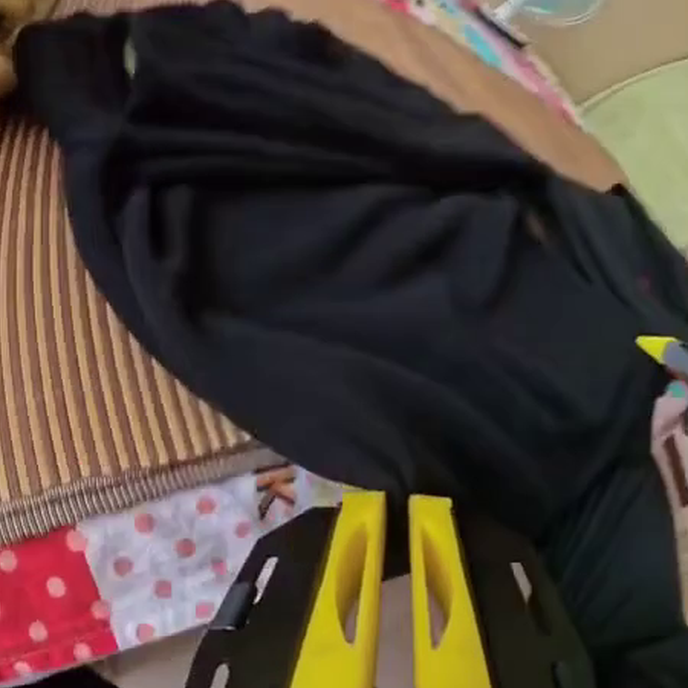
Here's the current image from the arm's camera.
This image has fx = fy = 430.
[request] Give the 3D distance separating the spot at pixel (448, 311) and the spot at pixel (201, 271). (in inches) No need to be exact. Digits only.
[reply] 8
[request] Give the 3D distance separating the spot at pixel (343, 188) and the spot at pixel (606, 621). (in inches) No need to be exact. Digits only.
[reply] 21
[request] Give the 3D distance separating the spot at pixel (167, 597) and the spot at pixel (257, 204). (in inches) No need to be exact. Digits only.
[reply] 10
[request] Where along the depth axis is the spot at pixel (257, 204), counting from the camera (inches)? No need to be exact. Digits only.
[reply] 12
